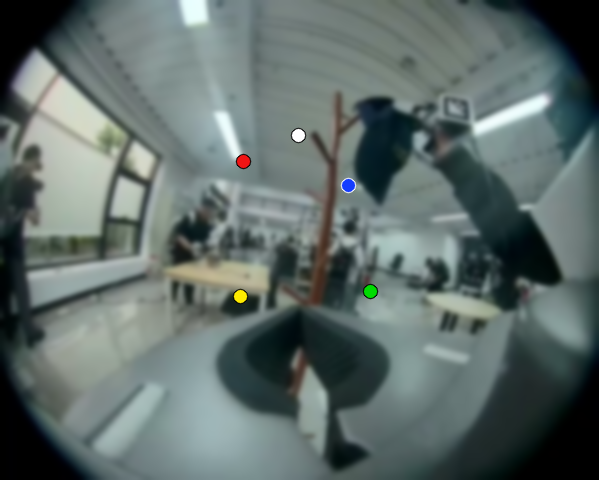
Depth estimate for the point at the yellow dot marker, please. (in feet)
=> The depth is 3.6 feet.
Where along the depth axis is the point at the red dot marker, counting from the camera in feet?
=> I'd say 9.6 feet.
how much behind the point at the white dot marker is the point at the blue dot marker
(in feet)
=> Approximately 4.4 feet.
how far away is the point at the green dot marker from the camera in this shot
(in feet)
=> It's about 11.8 feet away.
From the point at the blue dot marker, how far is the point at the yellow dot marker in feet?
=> Just about 11.1 feet.
